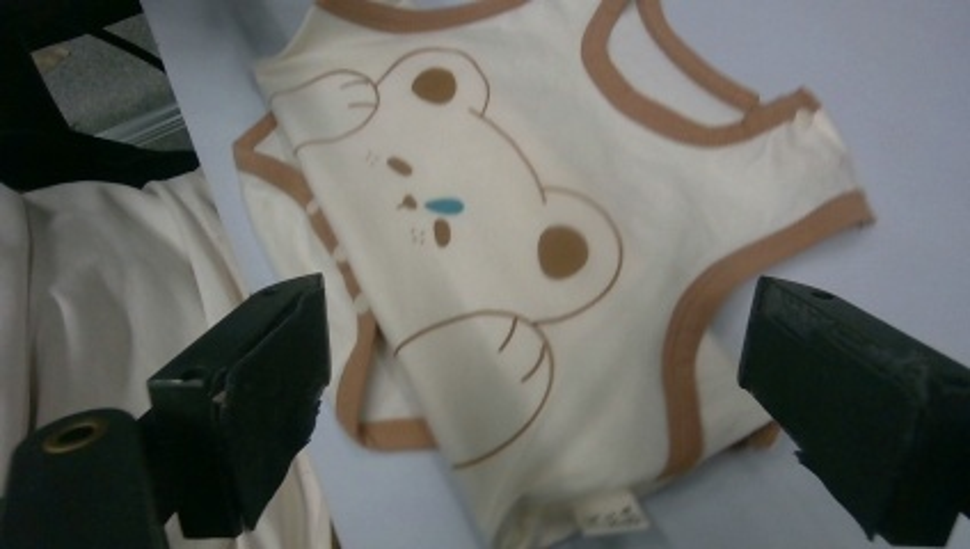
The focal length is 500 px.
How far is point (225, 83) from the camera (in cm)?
27.5
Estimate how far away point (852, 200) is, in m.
0.19
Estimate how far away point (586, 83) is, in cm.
24.5
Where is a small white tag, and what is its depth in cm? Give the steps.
Pixel: (607, 513)
Edge pixels: (575, 518), (641, 508)
Apparent size = √((641 - 575)² + (518 - 508)²) = 67 px
True size ≈ 2.1 cm
Depth = focal length × true size / apparent size = 500 × 2.1 / 67 = 15.7 cm
